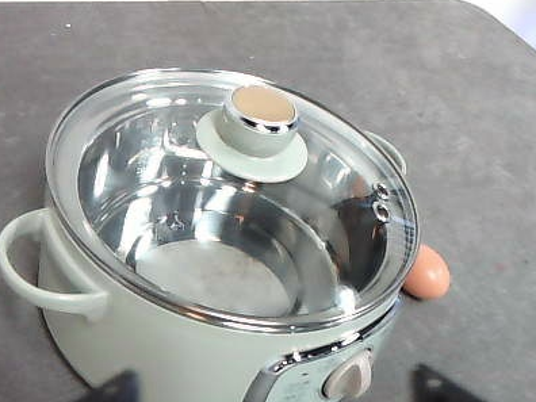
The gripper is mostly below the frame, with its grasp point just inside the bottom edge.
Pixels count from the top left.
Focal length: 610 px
How much further along its pointing direction must the tool tip go to reach the level of the egg @ 429,276, in inches? Tell me briefly. Approximately 15.3 inches.
How far into the scene is the pot @ 225,229, counting from the camera, in inches? Tell me briefly. Its depth is about 19.7 inches.
Do you know how far the fingertips are from the lid @ 218,191, in inches? Tell me briefly. 14.1 inches in a straight line.
